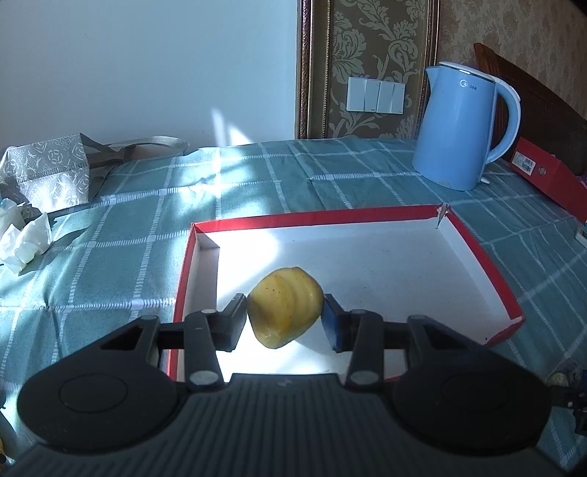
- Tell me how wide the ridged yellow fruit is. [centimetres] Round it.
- ~4 centimetres.
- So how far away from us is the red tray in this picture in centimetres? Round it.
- ~25 centimetres.
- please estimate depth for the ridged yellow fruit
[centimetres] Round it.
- ~13 centimetres.
